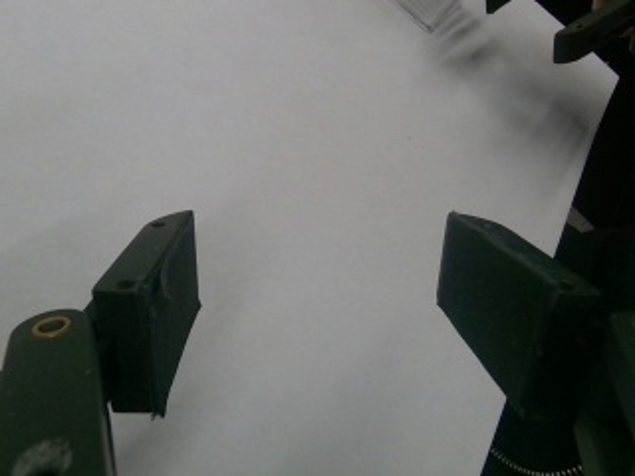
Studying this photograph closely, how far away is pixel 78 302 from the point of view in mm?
134

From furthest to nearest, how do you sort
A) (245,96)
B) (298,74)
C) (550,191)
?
(550,191) → (298,74) → (245,96)

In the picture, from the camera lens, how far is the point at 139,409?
7.2 cm

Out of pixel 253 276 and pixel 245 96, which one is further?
pixel 245 96

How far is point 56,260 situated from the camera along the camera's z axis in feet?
0.45

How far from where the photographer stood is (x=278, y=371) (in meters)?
0.16

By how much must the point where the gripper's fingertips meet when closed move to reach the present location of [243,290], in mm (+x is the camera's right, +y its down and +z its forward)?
(-28, 18, 53)

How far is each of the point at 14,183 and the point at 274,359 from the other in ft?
0.37

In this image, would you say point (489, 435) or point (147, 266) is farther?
point (489, 435)

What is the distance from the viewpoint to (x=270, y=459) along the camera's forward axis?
142 millimetres

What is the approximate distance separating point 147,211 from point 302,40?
0.16 meters

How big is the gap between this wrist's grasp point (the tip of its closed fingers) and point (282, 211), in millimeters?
83

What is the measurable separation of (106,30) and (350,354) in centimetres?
18.3

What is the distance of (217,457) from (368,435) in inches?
2.29

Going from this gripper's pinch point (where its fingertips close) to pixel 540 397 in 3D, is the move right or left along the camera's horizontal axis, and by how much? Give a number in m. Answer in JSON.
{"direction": "right", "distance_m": 0.039}

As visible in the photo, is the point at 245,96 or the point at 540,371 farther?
the point at 245,96

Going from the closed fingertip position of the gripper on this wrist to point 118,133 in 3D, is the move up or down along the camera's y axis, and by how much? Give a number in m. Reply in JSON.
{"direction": "up", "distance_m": 0.045}

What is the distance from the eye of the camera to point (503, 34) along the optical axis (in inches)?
16.22

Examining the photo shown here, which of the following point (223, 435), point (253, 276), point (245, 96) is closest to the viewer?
point (223, 435)

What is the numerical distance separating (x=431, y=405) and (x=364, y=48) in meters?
0.22

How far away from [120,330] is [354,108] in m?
0.21

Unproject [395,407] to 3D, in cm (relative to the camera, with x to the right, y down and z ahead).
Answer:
(3.1, 6.7, 17.4)

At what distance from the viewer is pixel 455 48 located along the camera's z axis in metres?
0.35

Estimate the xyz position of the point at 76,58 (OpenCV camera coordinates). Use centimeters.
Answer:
(-10.5, -7.8, 17.7)

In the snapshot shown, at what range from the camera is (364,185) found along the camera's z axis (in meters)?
0.23

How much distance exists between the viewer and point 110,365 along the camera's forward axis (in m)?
0.07

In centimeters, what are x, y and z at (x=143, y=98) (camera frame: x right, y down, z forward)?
(-7.7, -6.2, 18.5)
